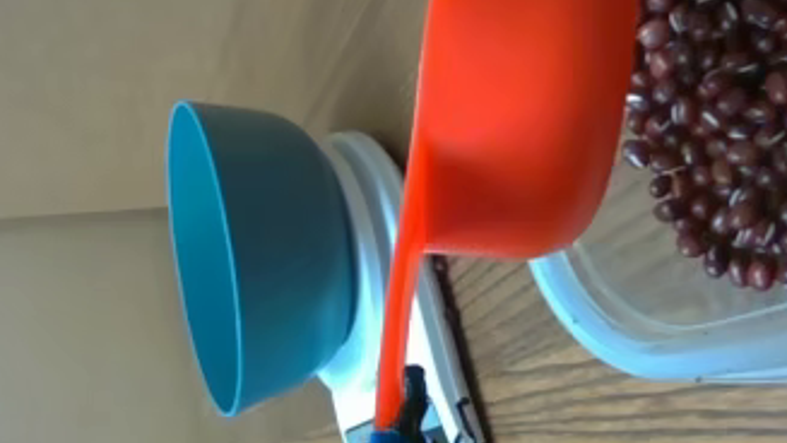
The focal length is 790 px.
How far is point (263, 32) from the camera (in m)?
0.631
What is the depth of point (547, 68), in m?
0.107
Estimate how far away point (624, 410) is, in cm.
27.7
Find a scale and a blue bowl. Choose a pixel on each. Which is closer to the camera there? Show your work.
Scale: at (367, 174), depth ≈ 39.8 cm
Blue bowl: at (256, 198), depth ≈ 34.8 cm
Comparison: 34.8 < 39.8
Closer: blue bowl
